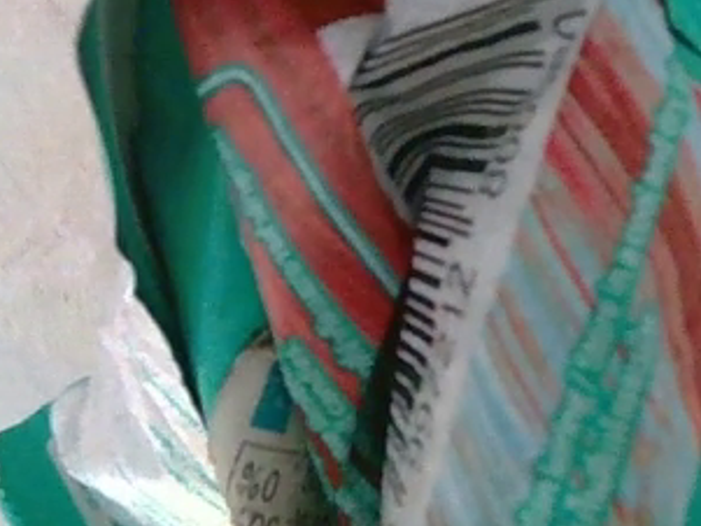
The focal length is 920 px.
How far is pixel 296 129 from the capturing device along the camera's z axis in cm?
5.7

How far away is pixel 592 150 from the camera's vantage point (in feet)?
0.173

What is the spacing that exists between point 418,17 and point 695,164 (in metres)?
0.019

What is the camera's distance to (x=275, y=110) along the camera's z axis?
5.7 cm

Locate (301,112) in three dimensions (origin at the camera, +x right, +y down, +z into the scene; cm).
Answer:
(-0.3, -0.9, 5.7)

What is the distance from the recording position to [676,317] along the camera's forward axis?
54mm

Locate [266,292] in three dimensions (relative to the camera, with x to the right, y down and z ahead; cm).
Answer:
(-0.5, 0.2, 5.8)

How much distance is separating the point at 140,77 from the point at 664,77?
0.034 m

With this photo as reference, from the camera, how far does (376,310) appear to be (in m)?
0.057

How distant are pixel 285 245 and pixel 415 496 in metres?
0.017

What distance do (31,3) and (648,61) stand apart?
148 millimetres

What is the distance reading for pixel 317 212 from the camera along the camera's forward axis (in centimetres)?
5.6

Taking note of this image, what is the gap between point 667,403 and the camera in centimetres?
5.4

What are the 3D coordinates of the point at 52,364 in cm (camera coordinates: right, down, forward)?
(-6.0, 2.0, 19.1)

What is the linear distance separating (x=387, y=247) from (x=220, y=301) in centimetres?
1.2

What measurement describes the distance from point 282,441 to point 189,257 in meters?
0.014

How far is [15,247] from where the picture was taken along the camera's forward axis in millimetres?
192

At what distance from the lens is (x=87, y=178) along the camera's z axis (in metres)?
0.173
